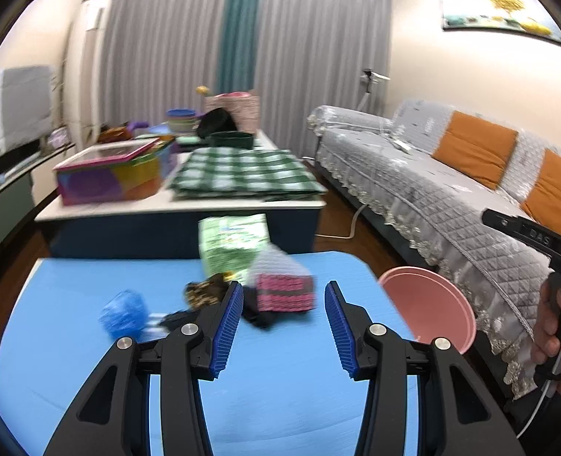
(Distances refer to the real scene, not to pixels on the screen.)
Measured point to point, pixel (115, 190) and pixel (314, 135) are 2134mm apart.
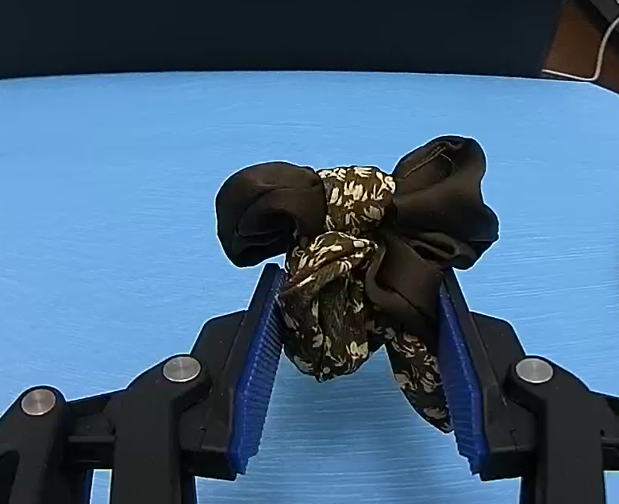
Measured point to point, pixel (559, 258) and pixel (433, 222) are 149mm apart.
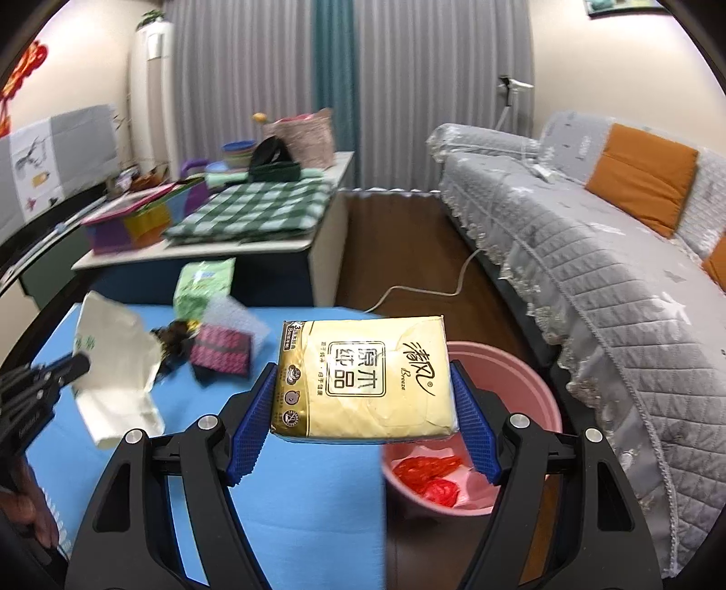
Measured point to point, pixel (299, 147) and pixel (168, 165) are 1472mm apart.
